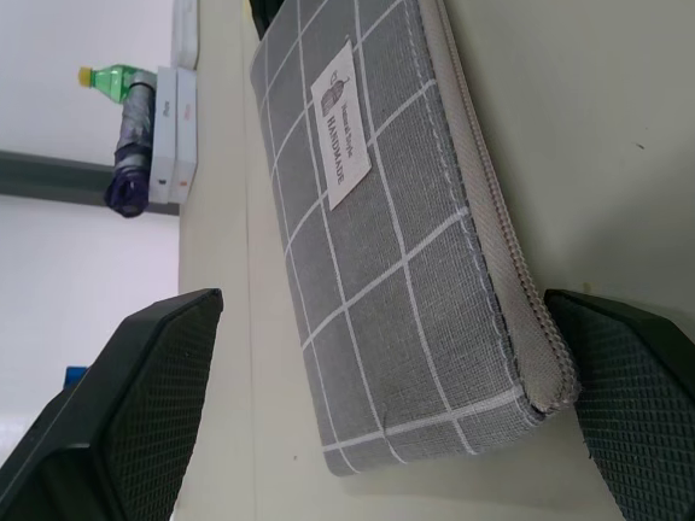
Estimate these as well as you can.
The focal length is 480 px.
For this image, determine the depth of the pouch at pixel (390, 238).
Depth: 0.134 meters.

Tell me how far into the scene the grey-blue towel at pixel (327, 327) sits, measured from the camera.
The camera can't see the grey-blue towel from here.

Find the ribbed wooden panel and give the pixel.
I can't see the ribbed wooden panel here.

